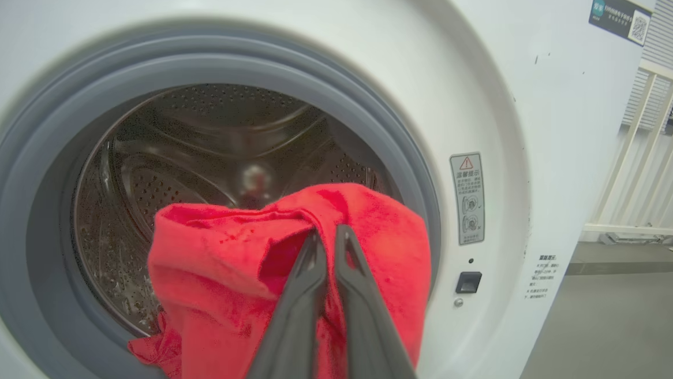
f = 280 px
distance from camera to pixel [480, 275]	25.8 cm
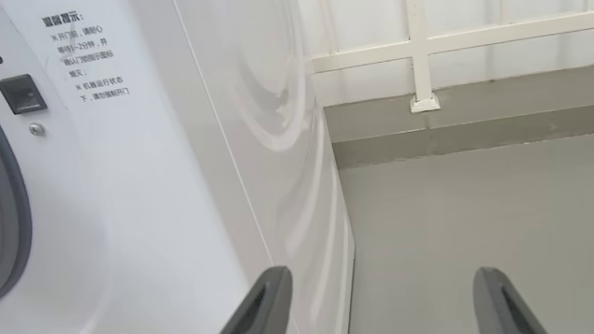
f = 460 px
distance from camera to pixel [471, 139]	110.4 cm
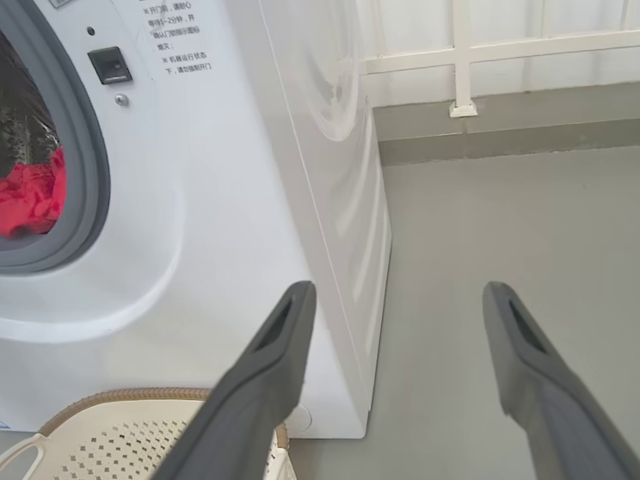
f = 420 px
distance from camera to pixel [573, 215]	80.8 cm
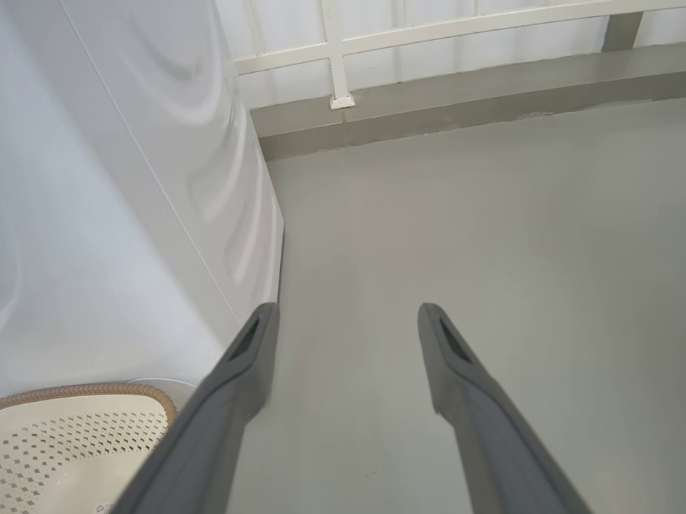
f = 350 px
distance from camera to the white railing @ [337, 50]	105.3 cm
